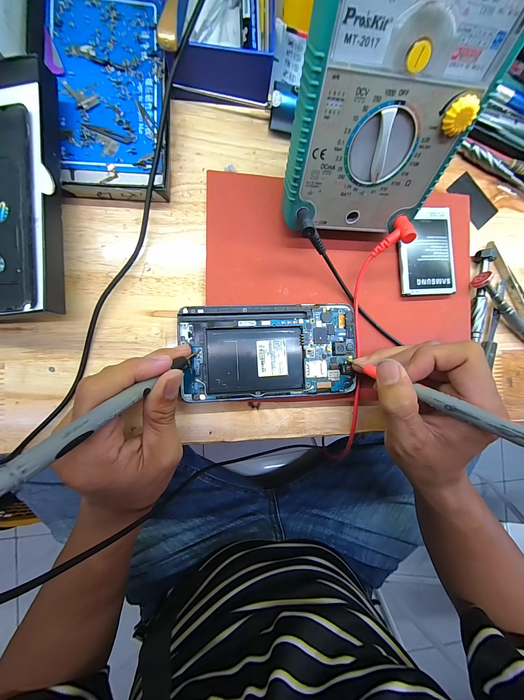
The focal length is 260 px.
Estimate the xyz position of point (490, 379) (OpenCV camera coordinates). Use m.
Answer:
(0.135, 0.017, 0.152)

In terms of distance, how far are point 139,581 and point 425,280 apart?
50.5 cm

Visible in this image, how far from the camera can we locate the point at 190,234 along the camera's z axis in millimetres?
224

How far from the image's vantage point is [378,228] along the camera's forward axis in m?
0.212

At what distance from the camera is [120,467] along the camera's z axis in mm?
147

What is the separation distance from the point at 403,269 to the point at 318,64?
158 mm

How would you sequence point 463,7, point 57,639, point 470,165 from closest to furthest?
1. point 463,7
2. point 57,639
3. point 470,165

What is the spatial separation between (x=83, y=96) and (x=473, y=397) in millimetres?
359

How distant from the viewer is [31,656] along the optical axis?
0.203 metres

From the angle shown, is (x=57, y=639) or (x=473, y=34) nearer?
(x=473, y=34)

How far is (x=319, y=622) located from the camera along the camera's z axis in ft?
0.788

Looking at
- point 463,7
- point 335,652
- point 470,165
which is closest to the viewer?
point 463,7

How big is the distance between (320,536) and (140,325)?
1.266ft

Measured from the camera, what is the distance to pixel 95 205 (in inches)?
8.49

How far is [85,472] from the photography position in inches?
5.26

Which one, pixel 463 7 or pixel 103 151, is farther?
pixel 103 151

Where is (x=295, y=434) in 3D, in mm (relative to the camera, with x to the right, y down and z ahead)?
(30, 76, 230)

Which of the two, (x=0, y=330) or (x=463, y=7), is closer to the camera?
(x=463, y=7)

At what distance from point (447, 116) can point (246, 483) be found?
47.3 centimetres

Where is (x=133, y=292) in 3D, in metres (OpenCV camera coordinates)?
(-0.107, -0.047, 0.217)

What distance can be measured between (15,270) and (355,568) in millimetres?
539

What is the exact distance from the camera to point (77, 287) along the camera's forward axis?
0.211 m

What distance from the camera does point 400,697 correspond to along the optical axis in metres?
0.185
